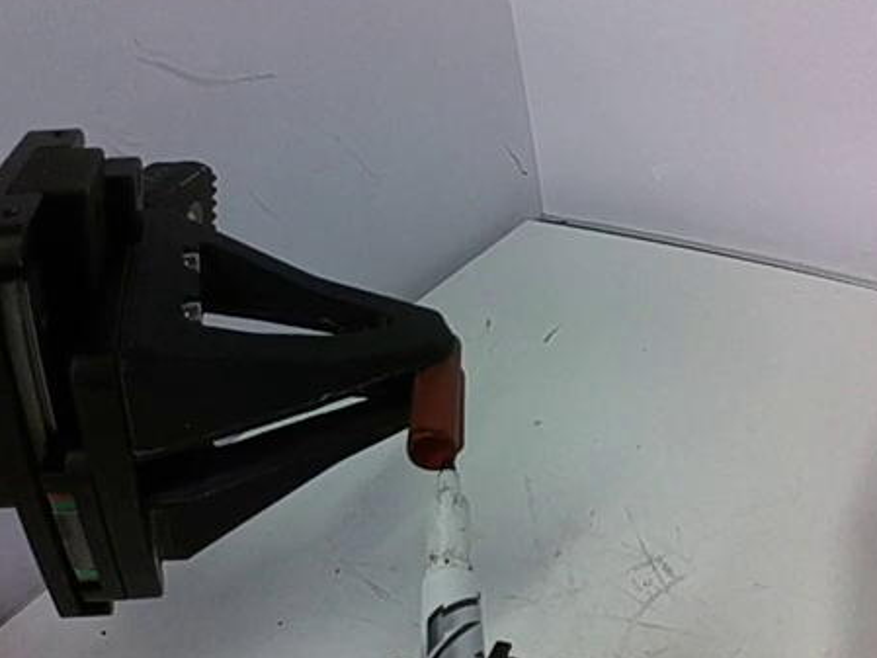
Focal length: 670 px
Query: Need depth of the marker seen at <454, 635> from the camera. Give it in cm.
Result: Approximately 9 cm.
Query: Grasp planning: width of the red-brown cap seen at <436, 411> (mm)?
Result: Approximately 12 mm.
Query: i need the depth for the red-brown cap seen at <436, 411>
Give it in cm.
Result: Approximately 15 cm.
